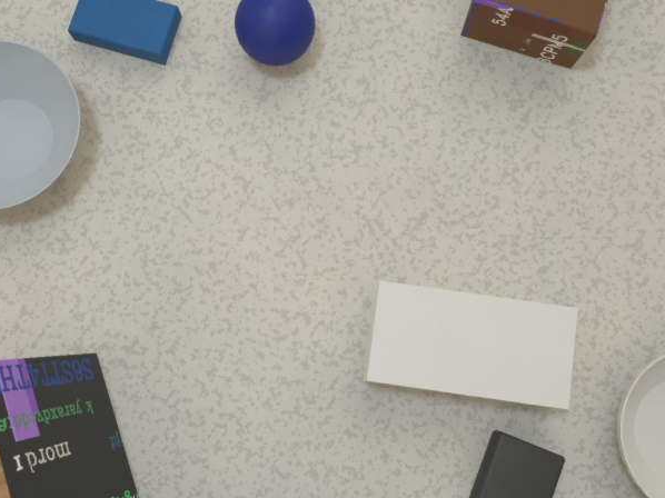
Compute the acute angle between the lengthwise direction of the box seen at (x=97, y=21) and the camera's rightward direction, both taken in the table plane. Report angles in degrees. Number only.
16
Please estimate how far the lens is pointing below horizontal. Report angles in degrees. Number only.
80
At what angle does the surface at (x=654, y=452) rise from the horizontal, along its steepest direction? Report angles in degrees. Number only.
0
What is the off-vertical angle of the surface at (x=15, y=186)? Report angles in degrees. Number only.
46
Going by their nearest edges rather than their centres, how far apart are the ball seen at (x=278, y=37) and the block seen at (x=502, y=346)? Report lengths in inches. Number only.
5.0
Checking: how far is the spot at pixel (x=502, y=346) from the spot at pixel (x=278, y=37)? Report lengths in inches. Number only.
7.5
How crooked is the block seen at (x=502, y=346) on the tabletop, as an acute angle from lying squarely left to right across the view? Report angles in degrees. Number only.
8
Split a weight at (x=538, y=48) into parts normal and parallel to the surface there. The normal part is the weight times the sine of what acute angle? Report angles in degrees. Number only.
0
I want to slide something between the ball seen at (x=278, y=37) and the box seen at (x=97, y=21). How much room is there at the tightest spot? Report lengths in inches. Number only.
1.4
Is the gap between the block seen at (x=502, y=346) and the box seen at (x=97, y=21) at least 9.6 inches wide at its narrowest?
No
